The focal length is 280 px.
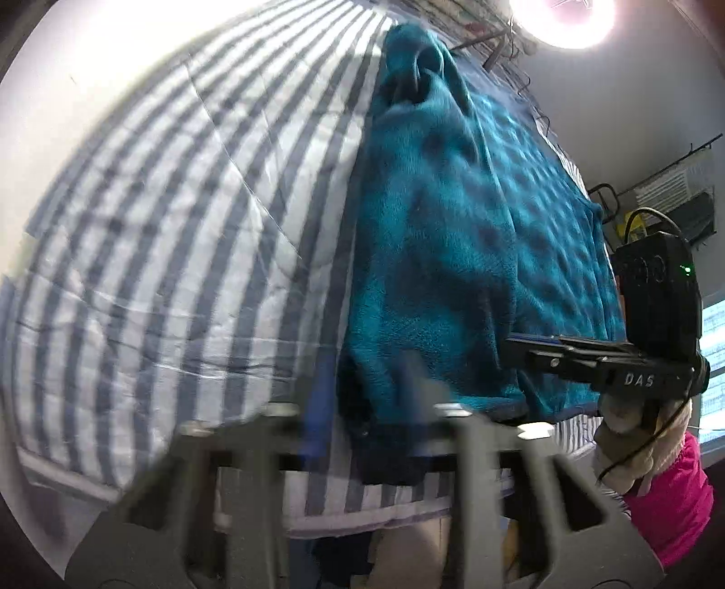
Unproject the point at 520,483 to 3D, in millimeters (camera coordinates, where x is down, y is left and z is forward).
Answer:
(56, -45, 54)

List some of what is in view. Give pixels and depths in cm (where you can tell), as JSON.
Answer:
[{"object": "ring lamp", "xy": [566, 17]}, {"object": "large teal-and-dark checked fleece garment", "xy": [453, 226], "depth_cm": 17.7}, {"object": "blue-and-white striped bed cover", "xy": [181, 226], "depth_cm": 12.1}]

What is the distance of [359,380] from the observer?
133 millimetres

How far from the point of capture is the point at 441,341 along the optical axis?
0.525ft

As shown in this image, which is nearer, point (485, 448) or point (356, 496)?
point (485, 448)

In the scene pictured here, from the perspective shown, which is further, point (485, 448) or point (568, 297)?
point (568, 297)

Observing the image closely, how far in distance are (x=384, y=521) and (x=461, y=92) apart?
435mm

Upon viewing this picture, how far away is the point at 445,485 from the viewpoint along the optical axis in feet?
0.479

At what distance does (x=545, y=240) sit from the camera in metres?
0.283

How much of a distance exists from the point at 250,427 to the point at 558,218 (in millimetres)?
477

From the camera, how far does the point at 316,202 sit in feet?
0.539

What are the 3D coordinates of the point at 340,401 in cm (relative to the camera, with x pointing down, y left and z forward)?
(6.0, 1.2, 13.5)

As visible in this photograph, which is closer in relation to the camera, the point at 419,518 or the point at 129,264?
the point at 129,264

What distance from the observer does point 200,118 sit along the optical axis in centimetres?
13.9

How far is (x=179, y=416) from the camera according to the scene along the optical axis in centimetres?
9.6

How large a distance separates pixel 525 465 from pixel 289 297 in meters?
0.128

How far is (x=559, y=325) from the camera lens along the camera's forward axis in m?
0.249

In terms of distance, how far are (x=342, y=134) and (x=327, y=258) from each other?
10.9 cm
